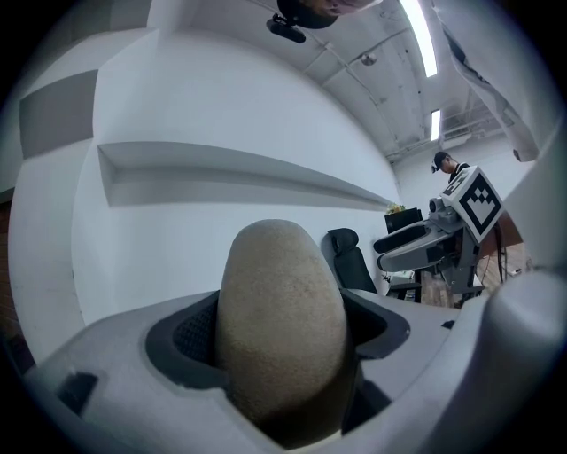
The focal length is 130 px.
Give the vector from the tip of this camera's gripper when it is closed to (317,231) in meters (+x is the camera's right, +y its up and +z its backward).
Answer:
(0.205, 0.019, -0.728)

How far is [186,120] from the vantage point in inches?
12.56

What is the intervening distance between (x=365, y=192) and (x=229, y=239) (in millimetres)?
1335

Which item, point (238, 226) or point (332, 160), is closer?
point (238, 226)

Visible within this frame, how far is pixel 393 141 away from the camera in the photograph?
2412 mm

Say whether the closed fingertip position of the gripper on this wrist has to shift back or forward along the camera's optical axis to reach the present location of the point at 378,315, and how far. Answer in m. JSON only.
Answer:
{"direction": "back", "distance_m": 0.059}

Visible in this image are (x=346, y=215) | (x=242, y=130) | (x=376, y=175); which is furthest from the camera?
(x=376, y=175)

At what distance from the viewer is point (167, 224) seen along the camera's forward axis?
387 millimetres

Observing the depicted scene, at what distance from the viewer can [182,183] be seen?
1.416ft

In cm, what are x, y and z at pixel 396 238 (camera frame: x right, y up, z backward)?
(20.2, -2.3, -19.9)

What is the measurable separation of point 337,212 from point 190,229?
0.983 meters

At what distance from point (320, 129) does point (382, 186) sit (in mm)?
1411

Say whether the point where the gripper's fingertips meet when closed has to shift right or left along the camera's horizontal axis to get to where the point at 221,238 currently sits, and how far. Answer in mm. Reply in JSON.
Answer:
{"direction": "left", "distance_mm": 253}

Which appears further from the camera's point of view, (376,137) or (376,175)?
(376,137)

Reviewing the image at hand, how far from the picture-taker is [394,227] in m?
1.127

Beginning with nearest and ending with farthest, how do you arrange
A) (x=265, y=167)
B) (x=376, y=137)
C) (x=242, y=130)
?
(x=242, y=130) < (x=265, y=167) < (x=376, y=137)

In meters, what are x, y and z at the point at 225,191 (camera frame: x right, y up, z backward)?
(-0.250, 0.151, -0.534)

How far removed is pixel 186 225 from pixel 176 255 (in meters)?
0.114

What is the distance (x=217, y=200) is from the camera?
1.673 feet

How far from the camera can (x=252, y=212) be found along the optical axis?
595 mm

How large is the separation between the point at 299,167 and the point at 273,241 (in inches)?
23.79

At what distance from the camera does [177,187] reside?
0.421m

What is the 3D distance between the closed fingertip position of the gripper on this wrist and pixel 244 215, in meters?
0.506

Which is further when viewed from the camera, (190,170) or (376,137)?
(376,137)

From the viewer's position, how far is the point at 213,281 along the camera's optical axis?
448mm

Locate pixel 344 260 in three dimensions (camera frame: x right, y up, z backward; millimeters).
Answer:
(375, -212, -783)

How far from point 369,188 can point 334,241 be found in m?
0.836
